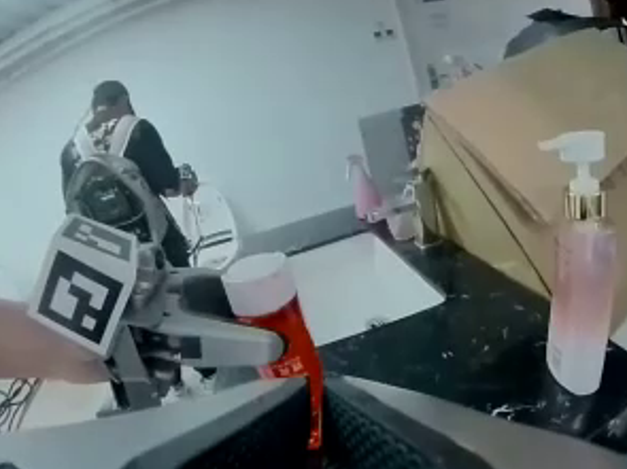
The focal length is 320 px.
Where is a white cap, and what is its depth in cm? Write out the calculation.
Pixel: (260, 285)
Edges: (229, 295), (291, 274)
Apparent size = sqrt((291 - 229)^2 + (295 - 274)^2) = 65 px
Physical size: about 5.2 cm
Depth = focal length * physical size / apparent size = 320 * 5.2 / 65 = 25.6 cm
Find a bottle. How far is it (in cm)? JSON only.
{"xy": [585, 240], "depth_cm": 22.6}
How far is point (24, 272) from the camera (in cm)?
235.7
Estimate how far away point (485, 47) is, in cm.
283.3
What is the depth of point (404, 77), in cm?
274.0
